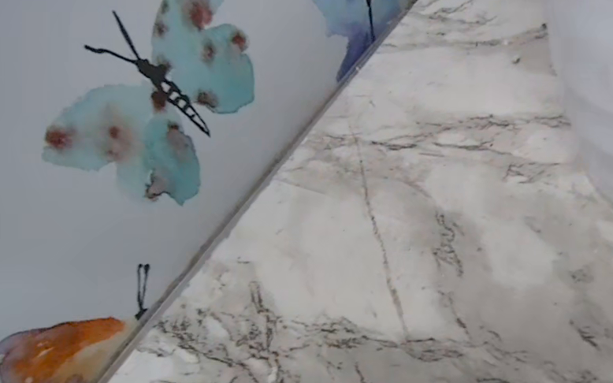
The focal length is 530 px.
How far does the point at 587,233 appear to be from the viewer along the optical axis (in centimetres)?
23.0

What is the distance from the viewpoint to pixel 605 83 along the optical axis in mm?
176

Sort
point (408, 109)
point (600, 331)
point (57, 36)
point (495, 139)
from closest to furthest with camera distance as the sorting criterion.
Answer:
1. point (600, 331)
2. point (495, 139)
3. point (57, 36)
4. point (408, 109)

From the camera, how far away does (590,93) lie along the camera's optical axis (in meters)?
0.19

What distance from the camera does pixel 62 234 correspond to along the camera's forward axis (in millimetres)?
333

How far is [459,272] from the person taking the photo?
0.24m

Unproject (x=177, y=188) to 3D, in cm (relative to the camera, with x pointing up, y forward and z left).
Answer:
(0.0, 38.0, 7.9)

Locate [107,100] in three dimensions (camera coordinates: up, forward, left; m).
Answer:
(0.046, 0.338, 0.105)

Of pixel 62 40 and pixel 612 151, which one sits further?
pixel 62 40

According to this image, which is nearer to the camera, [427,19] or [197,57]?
[197,57]

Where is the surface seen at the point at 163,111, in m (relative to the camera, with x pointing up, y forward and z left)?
(0.044, 0.364, 0.082)

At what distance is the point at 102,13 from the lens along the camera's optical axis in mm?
329

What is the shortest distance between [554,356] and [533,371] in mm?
11

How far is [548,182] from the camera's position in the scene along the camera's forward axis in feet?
0.85

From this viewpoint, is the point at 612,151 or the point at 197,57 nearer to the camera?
the point at 612,151

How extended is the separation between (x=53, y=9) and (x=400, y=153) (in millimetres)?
188

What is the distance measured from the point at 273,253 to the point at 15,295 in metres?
0.14

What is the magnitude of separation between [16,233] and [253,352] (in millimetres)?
142

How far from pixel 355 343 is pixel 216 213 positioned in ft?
0.63

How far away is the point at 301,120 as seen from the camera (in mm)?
450

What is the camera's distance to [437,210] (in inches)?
10.83

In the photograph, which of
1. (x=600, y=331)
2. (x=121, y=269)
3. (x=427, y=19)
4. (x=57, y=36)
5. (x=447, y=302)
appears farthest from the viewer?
(x=427, y=19)

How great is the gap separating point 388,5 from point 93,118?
0.922 feet
